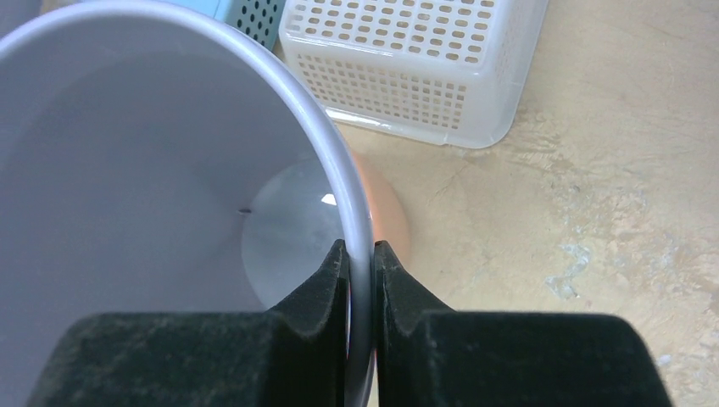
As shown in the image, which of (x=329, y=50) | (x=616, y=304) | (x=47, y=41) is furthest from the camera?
(x=616, y=304)

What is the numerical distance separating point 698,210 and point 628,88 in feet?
0.440

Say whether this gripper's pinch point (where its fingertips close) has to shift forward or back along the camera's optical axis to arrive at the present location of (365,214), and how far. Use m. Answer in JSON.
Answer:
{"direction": "back", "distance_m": 0.025}

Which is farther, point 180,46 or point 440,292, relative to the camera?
point 440,292

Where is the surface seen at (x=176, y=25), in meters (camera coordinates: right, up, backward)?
(-0.074, 0.072, -0.143)

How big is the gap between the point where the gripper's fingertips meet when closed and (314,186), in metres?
0.117

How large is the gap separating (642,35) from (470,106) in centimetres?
19.8

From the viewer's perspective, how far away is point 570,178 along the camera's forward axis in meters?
0.370

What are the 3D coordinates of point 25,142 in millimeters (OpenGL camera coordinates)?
(-174, 34, -186)

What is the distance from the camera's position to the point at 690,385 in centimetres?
34.3

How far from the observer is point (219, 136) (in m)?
0.225

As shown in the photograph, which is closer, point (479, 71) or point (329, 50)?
point (479, 71)

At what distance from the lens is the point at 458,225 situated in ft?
1.283

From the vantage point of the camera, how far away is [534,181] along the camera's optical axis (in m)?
0.377

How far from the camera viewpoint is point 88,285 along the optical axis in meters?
0.221

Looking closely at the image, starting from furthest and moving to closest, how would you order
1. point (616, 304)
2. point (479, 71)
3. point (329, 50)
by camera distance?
1. point (616, 304)
2. point (329, 50)
3. point (479, 71)

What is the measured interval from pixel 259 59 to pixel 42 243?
6.97 inches

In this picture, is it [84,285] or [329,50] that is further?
[329,50]

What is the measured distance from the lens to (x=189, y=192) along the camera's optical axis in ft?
0.807

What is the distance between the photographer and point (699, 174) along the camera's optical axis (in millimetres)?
347

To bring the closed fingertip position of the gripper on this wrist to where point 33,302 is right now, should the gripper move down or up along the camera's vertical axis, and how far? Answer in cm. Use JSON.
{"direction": "down", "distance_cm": 3.6}

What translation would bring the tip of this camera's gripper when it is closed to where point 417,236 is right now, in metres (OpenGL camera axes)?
(0.057, -0.013, -0.250)

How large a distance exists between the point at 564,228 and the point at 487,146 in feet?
0.371

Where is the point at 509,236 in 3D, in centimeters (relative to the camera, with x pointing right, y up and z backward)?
(14.8, -2.7, -38.0)

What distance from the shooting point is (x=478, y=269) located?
0.386 m

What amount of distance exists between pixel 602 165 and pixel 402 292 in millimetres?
360

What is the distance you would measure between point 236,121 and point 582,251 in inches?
13.47
